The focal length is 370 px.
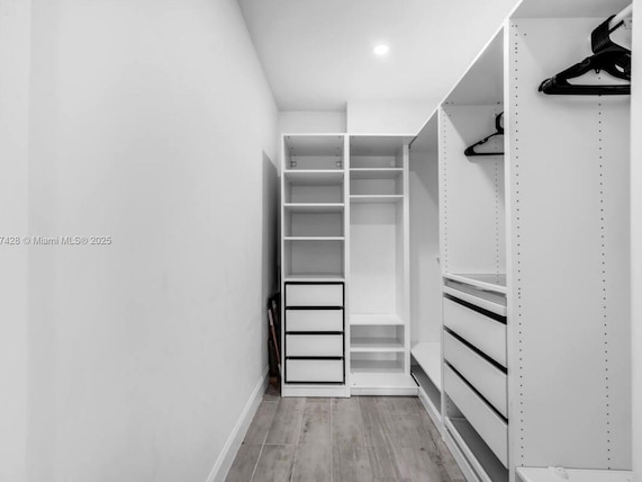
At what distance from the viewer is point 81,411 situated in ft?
2.75

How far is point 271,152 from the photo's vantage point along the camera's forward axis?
3.42 metres

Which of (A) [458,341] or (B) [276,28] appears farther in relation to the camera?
(B) [276,28]

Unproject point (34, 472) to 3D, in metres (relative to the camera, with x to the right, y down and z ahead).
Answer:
(-0.55, 0.44, 0.71)

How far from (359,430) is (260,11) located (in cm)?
269

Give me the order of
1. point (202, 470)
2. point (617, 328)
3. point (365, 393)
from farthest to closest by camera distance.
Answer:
point (365, 393)
point (202, 470)
point (617, 328)

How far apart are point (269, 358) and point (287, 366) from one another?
315 mm

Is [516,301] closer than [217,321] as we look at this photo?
Yes

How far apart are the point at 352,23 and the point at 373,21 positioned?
134 millimetres

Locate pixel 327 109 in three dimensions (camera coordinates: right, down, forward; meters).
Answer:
(0.07, -1.35, 3.78)

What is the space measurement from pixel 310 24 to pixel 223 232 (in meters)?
1.46

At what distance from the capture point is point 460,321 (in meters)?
1.96

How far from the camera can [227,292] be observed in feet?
6.44

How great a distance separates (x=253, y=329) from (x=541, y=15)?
91.9 inches

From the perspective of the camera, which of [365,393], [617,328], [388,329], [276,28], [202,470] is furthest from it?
[388,329]

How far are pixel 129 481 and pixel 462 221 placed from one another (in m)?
1.97

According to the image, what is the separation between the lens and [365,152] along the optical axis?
342 centimetres

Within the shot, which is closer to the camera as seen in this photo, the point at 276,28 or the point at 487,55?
the point at 487,55

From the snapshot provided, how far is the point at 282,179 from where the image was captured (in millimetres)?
2977

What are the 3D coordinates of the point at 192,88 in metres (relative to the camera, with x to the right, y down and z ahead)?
(-0.52, -0.62, 1.50)

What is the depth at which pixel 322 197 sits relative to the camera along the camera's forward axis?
3.65m

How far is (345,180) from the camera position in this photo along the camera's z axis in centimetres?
295

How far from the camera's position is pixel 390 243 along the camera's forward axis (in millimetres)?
3604
